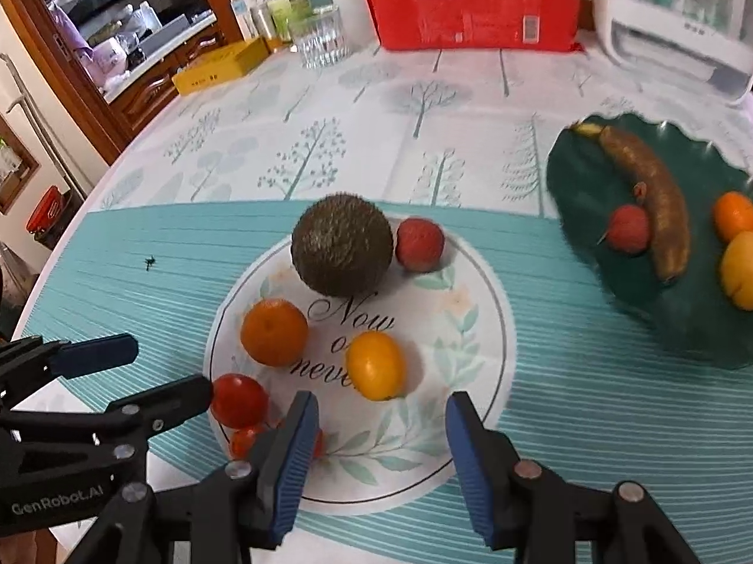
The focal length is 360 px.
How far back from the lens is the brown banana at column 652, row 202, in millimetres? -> It's about 180 millimetres away.
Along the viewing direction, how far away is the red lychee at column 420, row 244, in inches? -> 8.2 inches or so.
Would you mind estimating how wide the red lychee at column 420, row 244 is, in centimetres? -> 2.9 centimetres, roughly.
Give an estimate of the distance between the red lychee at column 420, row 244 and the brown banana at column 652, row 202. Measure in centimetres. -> Around 16.0 centimetres, point to point.
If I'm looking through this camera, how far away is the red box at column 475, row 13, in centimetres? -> I'd estimate 33.8 centimetres.
